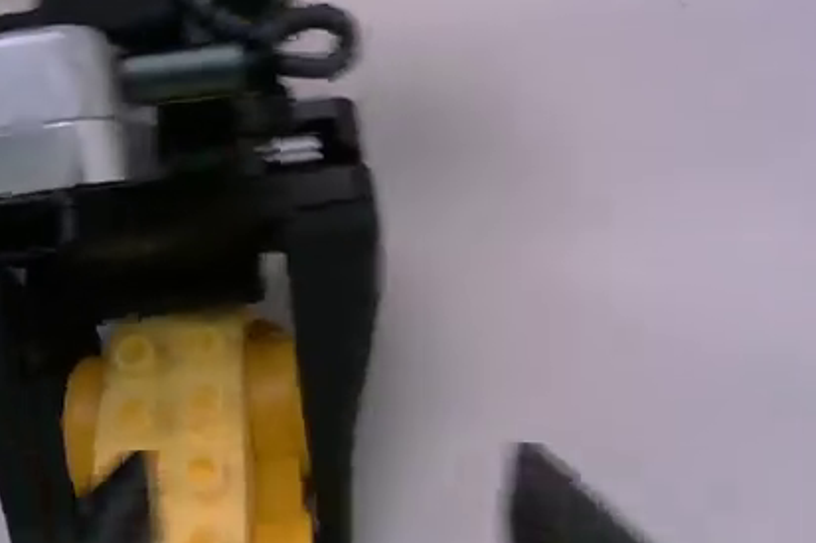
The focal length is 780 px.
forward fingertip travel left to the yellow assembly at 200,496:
1.6 inches
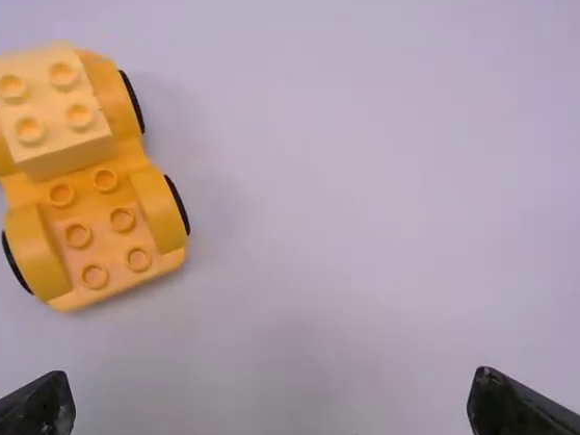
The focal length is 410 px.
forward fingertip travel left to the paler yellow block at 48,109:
2.8 inches
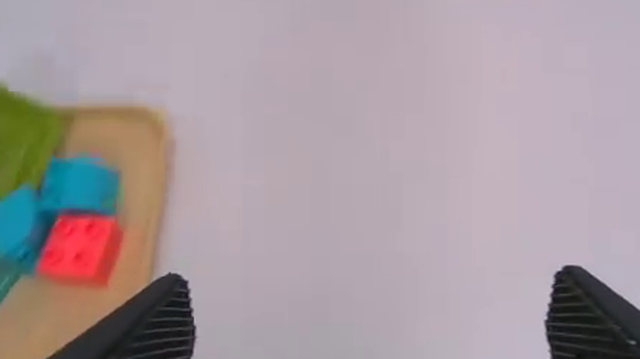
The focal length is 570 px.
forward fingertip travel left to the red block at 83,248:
6.2 inches
